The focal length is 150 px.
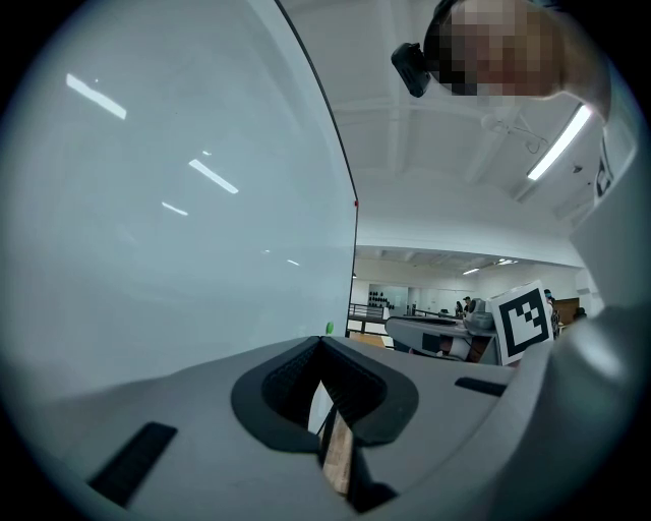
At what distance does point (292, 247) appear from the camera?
0.183m

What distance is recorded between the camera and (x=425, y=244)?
2205 mm

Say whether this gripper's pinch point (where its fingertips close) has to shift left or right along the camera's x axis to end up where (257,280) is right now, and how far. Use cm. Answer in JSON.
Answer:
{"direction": "left", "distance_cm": 6.9}

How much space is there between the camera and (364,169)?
2387 mm

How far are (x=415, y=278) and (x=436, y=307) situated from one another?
128.3 cm

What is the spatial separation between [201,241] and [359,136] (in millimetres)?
2523

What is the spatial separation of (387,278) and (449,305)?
7.939ft

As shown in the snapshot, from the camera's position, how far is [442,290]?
4412 mm

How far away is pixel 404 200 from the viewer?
8.112ft

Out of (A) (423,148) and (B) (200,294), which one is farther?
(A) (423,148)

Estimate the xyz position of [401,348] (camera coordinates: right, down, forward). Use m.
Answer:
(0.095, 0.110, 0.165)

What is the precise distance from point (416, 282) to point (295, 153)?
5447 mm

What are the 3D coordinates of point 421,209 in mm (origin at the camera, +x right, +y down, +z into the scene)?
(1691, -905, 2367)

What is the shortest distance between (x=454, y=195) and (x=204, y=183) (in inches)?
138.35

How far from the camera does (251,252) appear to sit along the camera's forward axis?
121mm

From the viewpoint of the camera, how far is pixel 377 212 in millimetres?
2553

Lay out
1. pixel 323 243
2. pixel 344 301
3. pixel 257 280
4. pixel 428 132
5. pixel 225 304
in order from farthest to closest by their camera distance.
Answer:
pixel 428 132
pixel 344 301
pixel 323 243
pixel 257 280
pixel 225 304

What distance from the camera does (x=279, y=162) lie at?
14.3 centimetres

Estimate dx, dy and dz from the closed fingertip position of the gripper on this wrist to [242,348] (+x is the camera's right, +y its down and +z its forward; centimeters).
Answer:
(-7.8, 2.2, 0.1)

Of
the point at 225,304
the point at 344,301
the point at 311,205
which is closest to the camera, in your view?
the point at 225,304

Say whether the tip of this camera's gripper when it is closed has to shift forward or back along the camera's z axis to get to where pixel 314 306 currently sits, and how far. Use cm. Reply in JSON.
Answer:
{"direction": "forward", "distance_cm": 14.9}

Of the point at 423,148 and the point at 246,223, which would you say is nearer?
the point at 246,223

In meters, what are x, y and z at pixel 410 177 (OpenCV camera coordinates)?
(1.547, -1.512, 2.386)

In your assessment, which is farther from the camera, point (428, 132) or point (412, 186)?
point (412, 186)

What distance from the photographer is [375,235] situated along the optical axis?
2456mm

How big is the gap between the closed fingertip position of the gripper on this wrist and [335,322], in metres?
0.305

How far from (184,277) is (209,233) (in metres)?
0.031
